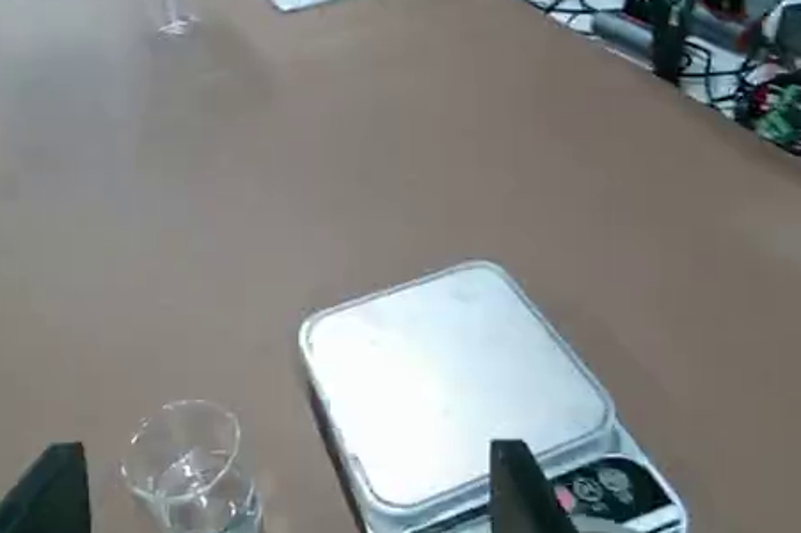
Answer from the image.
**Should the TCP slide left or right to align with the balance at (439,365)?**
Right.

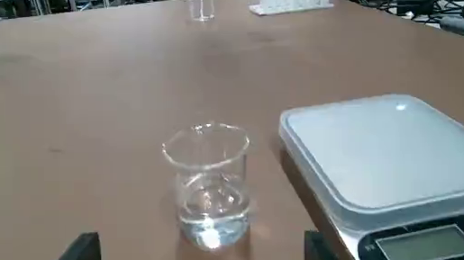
**Should the TCP slide left or right to align with the balance at (413,190)?**
Right.

